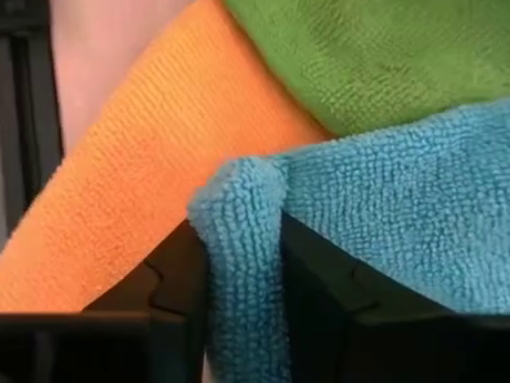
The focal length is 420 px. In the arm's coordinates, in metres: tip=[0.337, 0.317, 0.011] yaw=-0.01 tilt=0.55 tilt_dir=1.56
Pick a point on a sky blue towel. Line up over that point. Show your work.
Sky blue towel: pixel (467, 199)
Where the gripper would land: (242, 223)
Offset right in the picture: about 0.061 m
Offset up in the picture: about 0.007 m
Picture right, in the arm's axes = (cos(yaw), sin(yaw)) = (cos(-0.01), sin(-0.01)) = (1.000, -0.010)
Picture up, in the arm's axes = (-sin(yaw), cos(yaw)) = (0.010, 1.000)
Move = offset right * picture right + offset up * picture up = 0.061 * (1.000, -0.010) + 0.007 * (0.010, 1.000) = (0.061, 0.006) m
Target = tip + move = (0.337, 0.317) + (0.061, 0.006) = (0.398, 0.323) m
Length of the move = sqrt(0.061^2 + 0.006^2) = 0.061 m
Lined up already (within 0.02 m)? 0.061 >= 0.02, so no
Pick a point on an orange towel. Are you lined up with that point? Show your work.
Orange towel: pixel (199, 109)
Where the gripper would land: (242, 223)
Offset right in the picture: about -0.011 m
Offset up in the picture: about 0.036 m
Picture right, in the arm's axes = (cos(yaw), sin(yaw)) = (cos(-0.01), sin(-0.01)) = (1.000, -0.010)
Picture up, in the arm's axes = (-sin(yaw), cos(yaw)) = (0.010, 1.000)
Move = offset right * picture right + offset up * picture up = -0.011 * (1.000, -0.010) + 0.036 * (0.010, 1.000) = (-0.011, 0.036) m
Target = tip + move = (0.337, 0.317) + (-0.011, 0.036) = (0.326, 0.353) m
Length of the move = sqrt((-0.011)^2 + 0.036^2) = 0.038 m
Lined up (within 0.02 m)? 0.038 >= 0.02, so no
